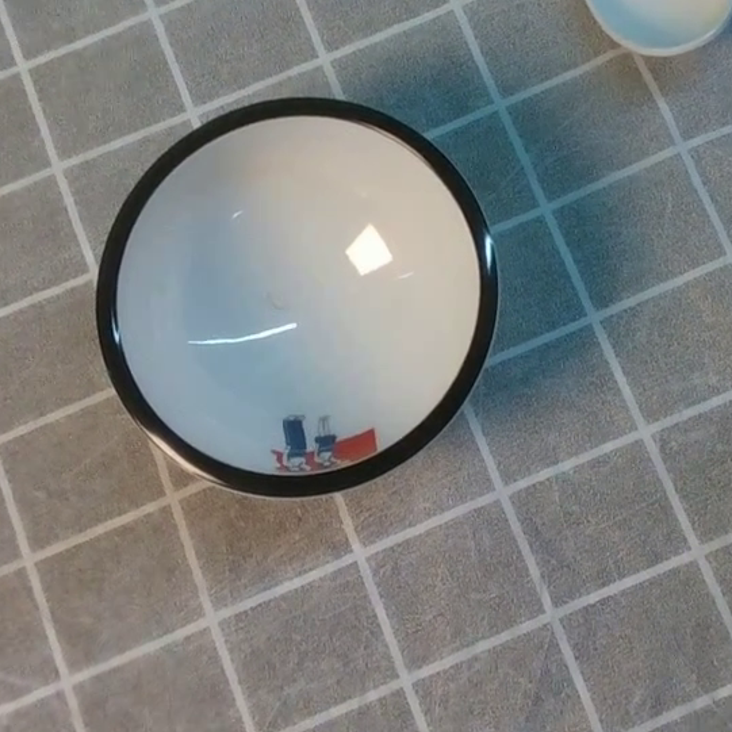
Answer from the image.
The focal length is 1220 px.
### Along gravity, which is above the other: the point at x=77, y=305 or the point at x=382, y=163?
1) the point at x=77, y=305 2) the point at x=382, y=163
2

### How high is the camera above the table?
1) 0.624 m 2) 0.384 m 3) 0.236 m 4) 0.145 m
2

